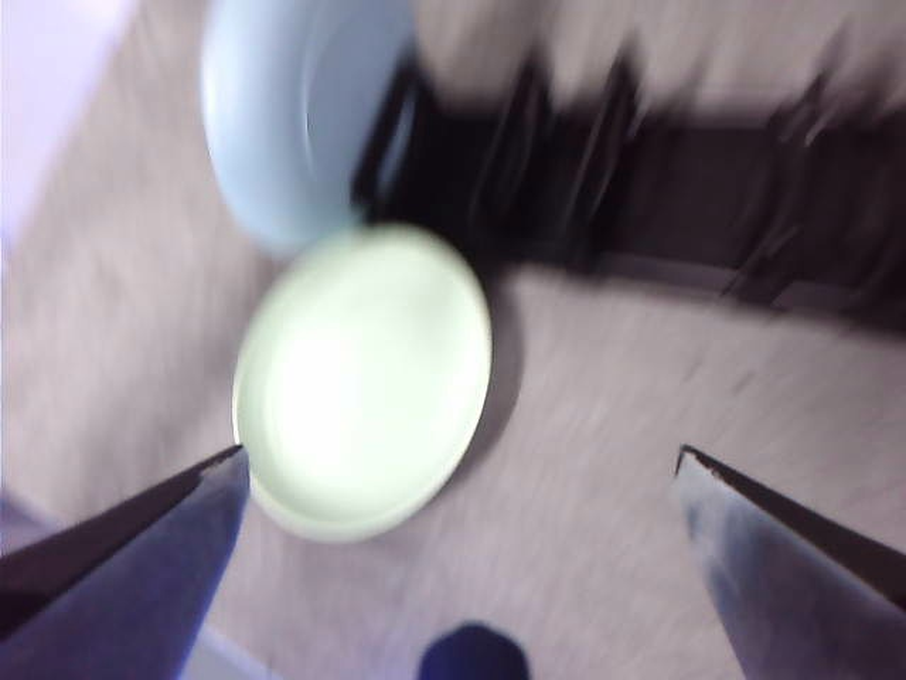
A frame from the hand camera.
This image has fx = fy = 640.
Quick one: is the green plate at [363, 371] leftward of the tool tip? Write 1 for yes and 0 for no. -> 1
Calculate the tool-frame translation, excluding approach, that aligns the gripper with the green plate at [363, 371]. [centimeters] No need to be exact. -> 7 to the left, 11 down
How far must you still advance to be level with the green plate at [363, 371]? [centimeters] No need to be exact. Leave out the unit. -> 29
